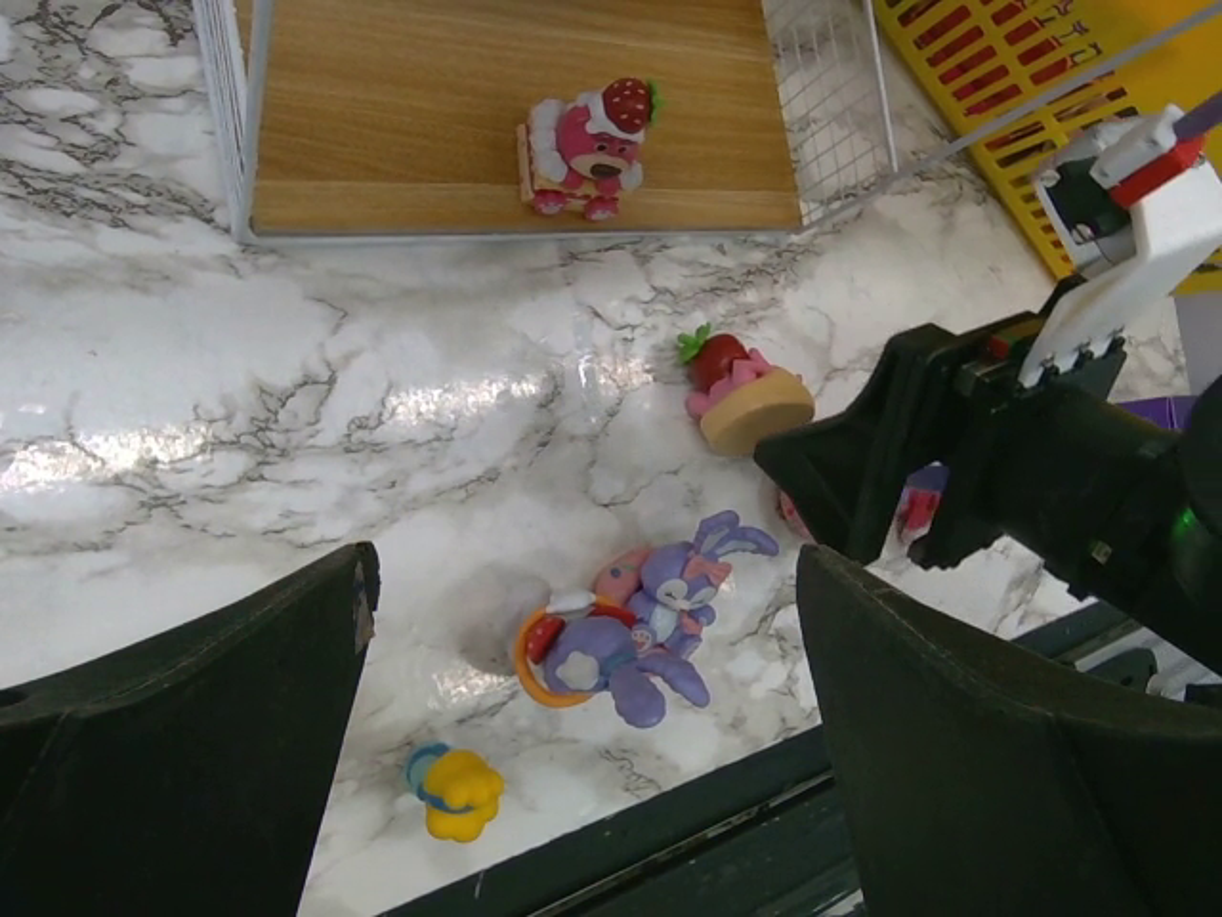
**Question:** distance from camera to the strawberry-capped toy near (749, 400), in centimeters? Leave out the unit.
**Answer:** 35.8

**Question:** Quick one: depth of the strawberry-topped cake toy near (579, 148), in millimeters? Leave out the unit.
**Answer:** 312

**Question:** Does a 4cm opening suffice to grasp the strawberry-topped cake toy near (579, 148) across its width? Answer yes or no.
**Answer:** no

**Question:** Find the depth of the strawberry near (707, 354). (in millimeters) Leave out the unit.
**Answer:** 382

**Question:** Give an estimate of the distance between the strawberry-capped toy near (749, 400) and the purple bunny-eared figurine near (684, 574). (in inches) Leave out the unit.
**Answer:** 3.5

